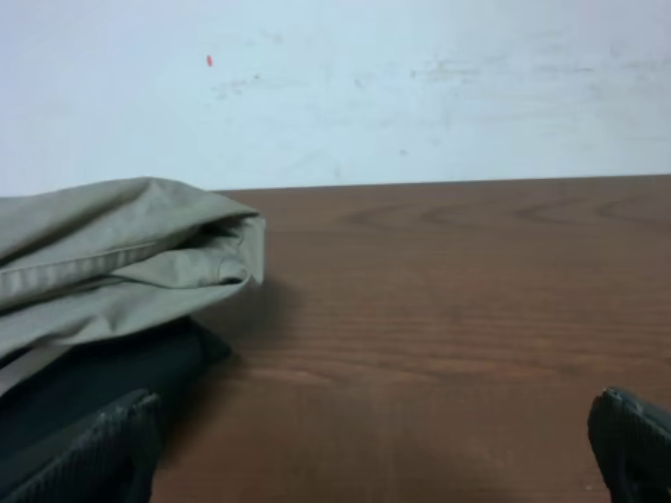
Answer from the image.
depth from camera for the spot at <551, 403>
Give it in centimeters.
28.6 centimeters.
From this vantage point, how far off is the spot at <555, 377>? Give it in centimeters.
30.3 centimeters.
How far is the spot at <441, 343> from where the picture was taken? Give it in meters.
0.346 meters.
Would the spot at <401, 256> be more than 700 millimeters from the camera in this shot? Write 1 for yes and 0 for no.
0
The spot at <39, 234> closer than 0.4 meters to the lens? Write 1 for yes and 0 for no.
1
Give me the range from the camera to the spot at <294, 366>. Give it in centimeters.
34.1 centimeters.
